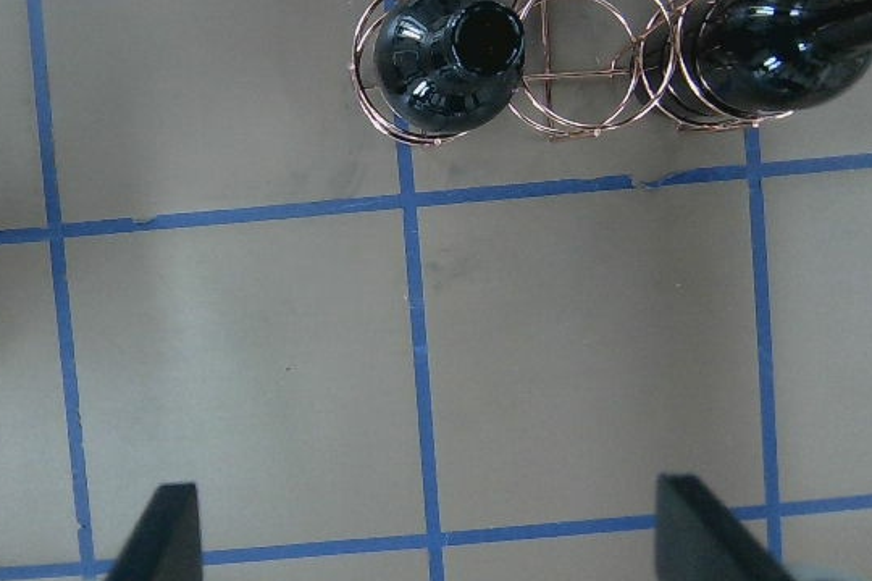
For the fingertips to be even with the bottle near x=451, y=42, the arm must advance 112 mm.
To bring the jaws onto the bottle near x=451, y=42 vertically in the wrist view, the gripper should travel 107 mm up.
